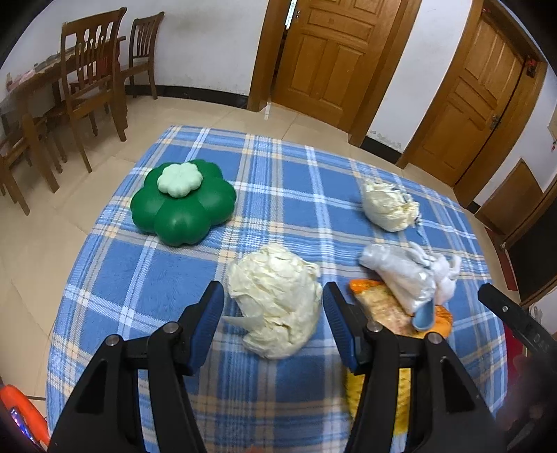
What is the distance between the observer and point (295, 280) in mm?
115

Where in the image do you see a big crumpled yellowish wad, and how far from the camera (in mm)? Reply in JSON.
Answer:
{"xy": [279, 300], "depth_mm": 110}

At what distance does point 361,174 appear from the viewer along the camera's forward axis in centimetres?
28.2

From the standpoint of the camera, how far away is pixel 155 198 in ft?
0.50

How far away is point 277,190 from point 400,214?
0.13m

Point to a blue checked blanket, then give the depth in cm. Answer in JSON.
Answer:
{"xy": [285, 195], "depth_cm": 22.1}

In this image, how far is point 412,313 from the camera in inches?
5.34

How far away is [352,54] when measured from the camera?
45.94 inches

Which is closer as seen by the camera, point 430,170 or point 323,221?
point 323,221

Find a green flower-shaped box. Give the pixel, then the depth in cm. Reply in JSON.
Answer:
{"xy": [183, 206], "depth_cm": 15.5}

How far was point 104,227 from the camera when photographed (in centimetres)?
15.3

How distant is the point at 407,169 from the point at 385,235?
5.814 feet

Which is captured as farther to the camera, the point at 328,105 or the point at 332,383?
the point at 328,105

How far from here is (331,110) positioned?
160.4 centimetres

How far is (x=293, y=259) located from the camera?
0.403ft

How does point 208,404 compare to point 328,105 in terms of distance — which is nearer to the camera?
point 208,404

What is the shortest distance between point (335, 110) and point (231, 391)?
76.33 inches

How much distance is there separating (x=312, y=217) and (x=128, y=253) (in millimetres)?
173

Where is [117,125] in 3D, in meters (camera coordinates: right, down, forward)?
(-1.057, -0.696, 1.006)

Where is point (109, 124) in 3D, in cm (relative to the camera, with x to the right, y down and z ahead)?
(-137.7, -87.9, 120.4)
